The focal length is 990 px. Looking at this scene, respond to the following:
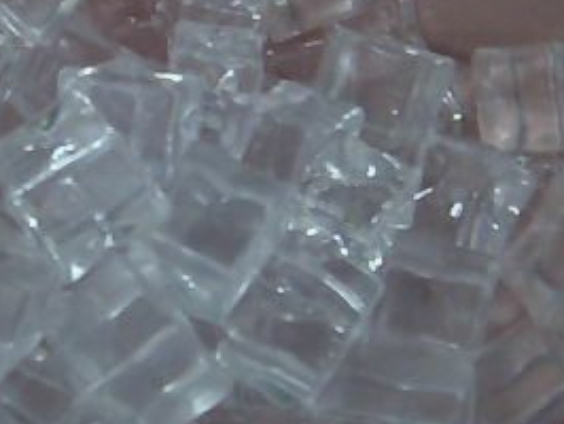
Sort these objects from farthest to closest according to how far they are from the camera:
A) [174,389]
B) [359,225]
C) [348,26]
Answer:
[348,26], [359,225], [174,389]

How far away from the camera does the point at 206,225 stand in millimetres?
180

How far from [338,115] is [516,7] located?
55 millimetres

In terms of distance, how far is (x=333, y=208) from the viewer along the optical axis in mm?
191

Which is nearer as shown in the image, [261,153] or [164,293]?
[164,293]

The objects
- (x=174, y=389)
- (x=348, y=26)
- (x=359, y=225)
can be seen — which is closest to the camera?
(x=174, y=389)

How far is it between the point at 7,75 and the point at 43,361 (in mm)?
60

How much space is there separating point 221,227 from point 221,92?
0.03 metres

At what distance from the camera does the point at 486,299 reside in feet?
0.62

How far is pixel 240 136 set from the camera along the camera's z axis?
19.3 centimetres

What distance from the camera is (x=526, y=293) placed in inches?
7.90

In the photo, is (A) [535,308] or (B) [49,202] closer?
(B) [49,202]

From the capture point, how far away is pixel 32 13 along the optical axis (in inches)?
7.72

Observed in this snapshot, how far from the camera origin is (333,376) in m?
0.18

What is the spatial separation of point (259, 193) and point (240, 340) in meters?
0.03

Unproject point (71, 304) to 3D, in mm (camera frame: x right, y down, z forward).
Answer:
(-37, 16, 170)

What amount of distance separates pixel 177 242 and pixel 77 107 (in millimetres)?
32

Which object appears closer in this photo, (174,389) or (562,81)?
(174,389)

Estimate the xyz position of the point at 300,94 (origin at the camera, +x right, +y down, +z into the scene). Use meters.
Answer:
(0.004, -0.024, 0.206)

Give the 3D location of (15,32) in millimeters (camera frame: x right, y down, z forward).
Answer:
(-53, -36, 194)

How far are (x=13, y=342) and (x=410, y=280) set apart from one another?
0.07m

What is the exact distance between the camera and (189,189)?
18.2 cm

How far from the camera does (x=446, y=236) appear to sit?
201 millimetres
